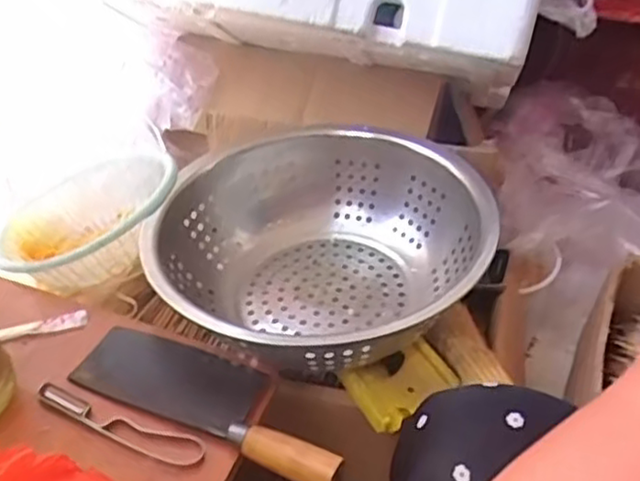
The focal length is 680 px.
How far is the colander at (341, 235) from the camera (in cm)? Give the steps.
Edge pixels: (138, 247), (497, 247)
Physical span ≈ 39.5 cm
Span in the image = 497 - 138 = 359 px
Depth = focal length · physical span / span in the image = 680 · 39.5 / 359 = 74.8 cm
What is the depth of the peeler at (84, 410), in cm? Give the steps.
Edge pixels: (37, 396), (204, 458)
Physical span ≈ 15.4 cm
Span in the image = √((204 - 37)² + (458 - 396)²) = 178 px
Depth = focal length · physical span / span in the image = 680 · 15.4 / 178 = 58.8 cm
